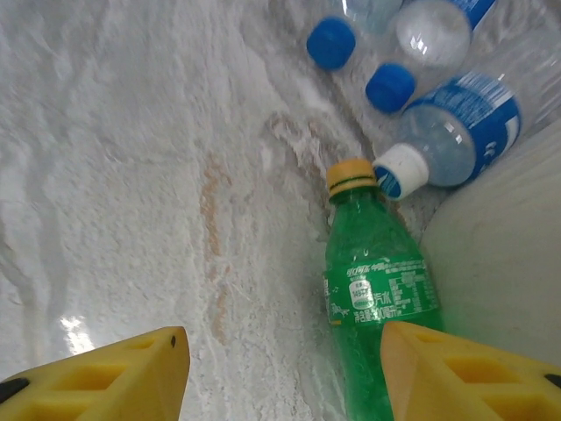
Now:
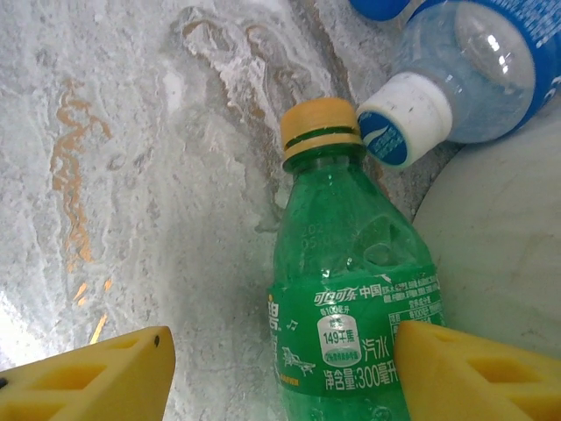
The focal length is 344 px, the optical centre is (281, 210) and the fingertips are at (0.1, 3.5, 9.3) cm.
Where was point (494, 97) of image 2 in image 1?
[453, 158]
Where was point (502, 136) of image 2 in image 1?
[465, 181]
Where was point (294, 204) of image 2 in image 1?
[336, 222]
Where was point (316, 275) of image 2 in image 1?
[347, 260]
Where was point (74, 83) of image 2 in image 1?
[213, 156]
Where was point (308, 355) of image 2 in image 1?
[345, 305]
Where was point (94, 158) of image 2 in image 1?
[222, 196]
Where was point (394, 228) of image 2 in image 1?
[394, 233]
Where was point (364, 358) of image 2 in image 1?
[375, 303]
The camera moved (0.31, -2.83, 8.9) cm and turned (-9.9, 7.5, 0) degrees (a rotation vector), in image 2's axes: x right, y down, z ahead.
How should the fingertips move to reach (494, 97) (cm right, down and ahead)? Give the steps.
Same point in image 1: (453, 158)
Lens distortion: small
Without the rotation = (453, 158) rotated by (9.9, -7.5, 0) degrees = (405, 100)
Disparity in x = 405 - 494 = -89 px
Pixels from centre = 405 - 281 = 124 px
Depth = (focal length * move right - pixels from centre * move ahead) / disparity = (344 * 0.31 - 124 * 8.9) / (-89) = (106.64 - 1103.6) / (-89) = -996.96 / (-89) = 11.2 cm
Right of the camera = (x - centre x) * depth / focal length = (494 - 281) * 11.2 / 344 = 6.9 cm
Down from the camera = (y - centre y) * depth / focal length = (97 - 210) * 11.2 / 344 = -3.7 cm
Offset = (right, down, depth) - fingertips = (6.9, -3.7, 11.2) - (0.1, 3.5, 9.3) = (6.8, -7.2, 1.9) cm
Between the fingers? no
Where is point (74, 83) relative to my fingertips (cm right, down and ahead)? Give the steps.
Same point in image 1: (213, 156)
Lens distortion: small
Without the rotation = (213, 156) rotated by (9.9, -7.5, 0) degrees = (160, 89)
Disparity in x = 160 - 74 = 86 px
Pixels from centre = 160 - 281 = -121 px
Depth = (focal length * move right - pixels from centre * move ahead) / disparity = (344 * 0.31 - (-121) * 8.9) / 86 = (106.64 - (-1076.9)) / 86 = 1183.54 / 86 = 13.8 cm
Right of the camera ~ -8.5 cm
Down from the camera ~ -5.2 cm
Offset = (right, down, depth) - fingertips = (-8.5, -5.2, 13.8) - (0.1, 3.5, 9.3) = (-8.6, -8.7, 4.5) cm
Between the fingers? no
